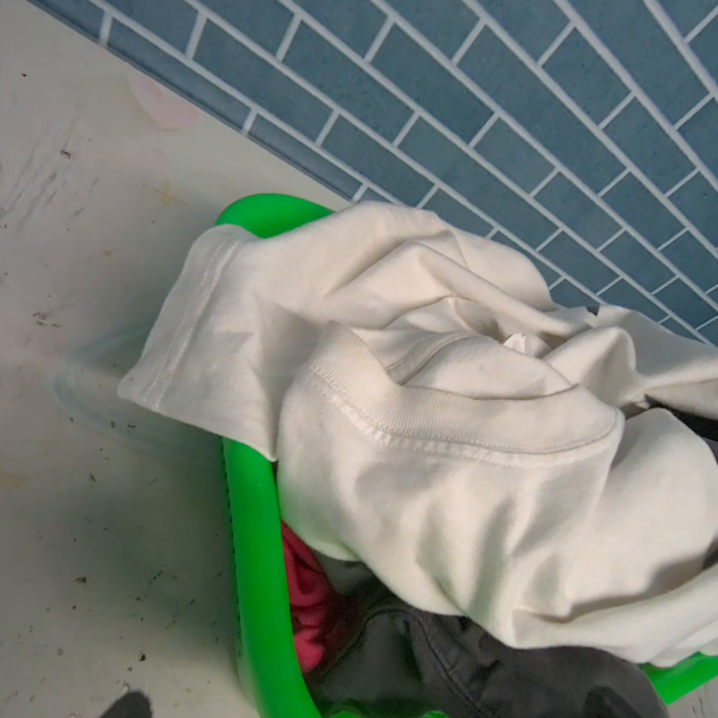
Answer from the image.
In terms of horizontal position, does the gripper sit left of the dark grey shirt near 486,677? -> yes
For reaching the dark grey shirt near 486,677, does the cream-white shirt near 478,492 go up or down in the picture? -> down
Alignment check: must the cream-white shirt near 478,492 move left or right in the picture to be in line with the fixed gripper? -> left
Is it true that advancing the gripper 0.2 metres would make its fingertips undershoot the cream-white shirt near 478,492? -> no
